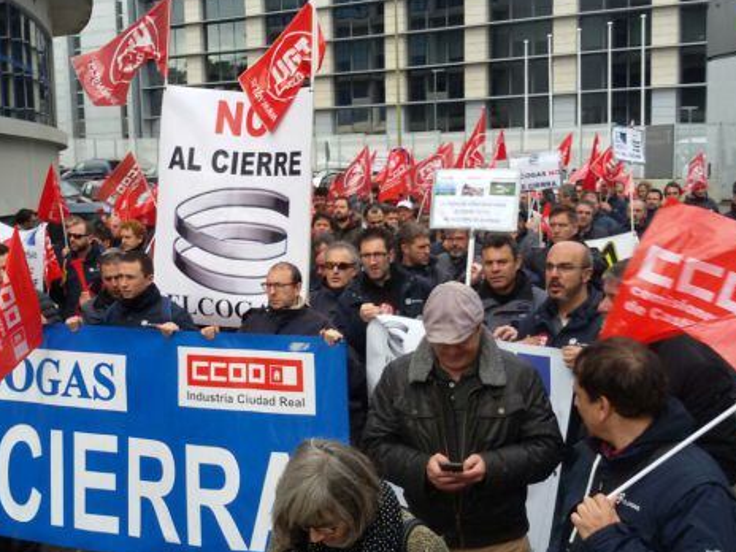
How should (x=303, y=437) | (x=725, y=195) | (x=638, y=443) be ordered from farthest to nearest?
(x=725, y=195) → (x=303, y=437) → (x=638, y=443)

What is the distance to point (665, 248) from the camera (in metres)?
3.63

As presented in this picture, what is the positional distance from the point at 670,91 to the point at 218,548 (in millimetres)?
59458

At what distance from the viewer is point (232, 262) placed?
622 centimetres

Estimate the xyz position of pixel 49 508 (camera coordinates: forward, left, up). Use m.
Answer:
(5.32, 1.77, -1.30)

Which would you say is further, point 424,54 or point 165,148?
point 424,54

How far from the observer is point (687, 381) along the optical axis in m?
3.99

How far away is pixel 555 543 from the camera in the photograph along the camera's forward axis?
327cm

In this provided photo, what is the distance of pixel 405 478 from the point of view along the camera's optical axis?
349 centimetres

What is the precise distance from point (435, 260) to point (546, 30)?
55.5 metres

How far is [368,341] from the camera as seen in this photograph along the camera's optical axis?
17.4ft

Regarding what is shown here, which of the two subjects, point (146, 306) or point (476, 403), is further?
point (146, 306)

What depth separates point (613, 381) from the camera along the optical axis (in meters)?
2.90

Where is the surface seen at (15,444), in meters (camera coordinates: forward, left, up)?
(5.40, 2.00, -0.96)

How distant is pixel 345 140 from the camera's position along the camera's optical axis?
6378 centimetres

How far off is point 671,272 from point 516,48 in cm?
6072

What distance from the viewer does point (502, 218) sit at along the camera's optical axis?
7464 millimetres

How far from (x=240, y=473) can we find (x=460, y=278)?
4.02 m

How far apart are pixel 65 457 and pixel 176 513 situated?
0.73 m

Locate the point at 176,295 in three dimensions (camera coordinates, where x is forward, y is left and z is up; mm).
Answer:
(6246, 1235, -129)

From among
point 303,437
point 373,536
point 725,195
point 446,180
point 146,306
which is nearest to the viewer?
point 373,536

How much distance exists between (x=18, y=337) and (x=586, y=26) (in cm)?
5986

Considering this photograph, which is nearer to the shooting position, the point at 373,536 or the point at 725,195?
the point at 373,536
